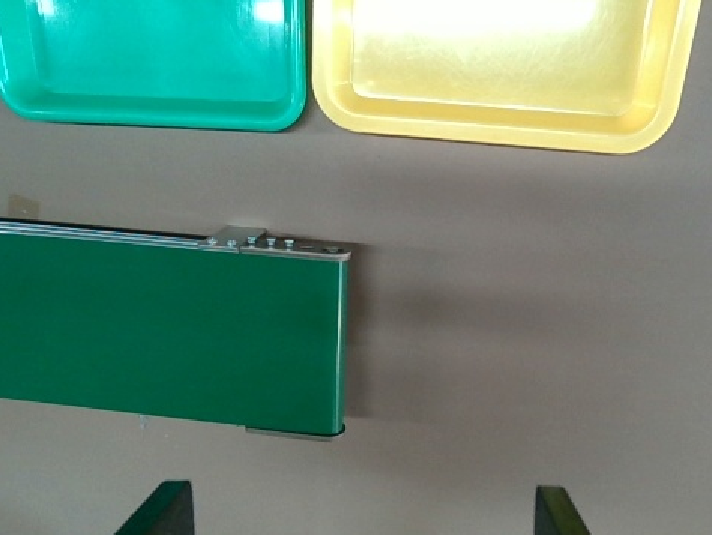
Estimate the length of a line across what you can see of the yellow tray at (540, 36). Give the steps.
True size: about 26.5 cm
Opposite edges: (314, 39), (691, 39)
Size in the image = 691 - 314 = 377 px
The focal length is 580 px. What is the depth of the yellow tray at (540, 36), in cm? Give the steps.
Depth = focal length * true size / size in the image = 580 * 26.5 / 377 = 40.8 cm
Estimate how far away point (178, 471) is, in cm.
59.3
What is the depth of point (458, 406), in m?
0.54
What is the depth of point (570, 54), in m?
0.43
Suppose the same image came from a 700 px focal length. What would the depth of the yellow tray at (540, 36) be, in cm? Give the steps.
Depth = focal length * true size / size in the image = 700 * 26.5 / 377 = 49.2 cm
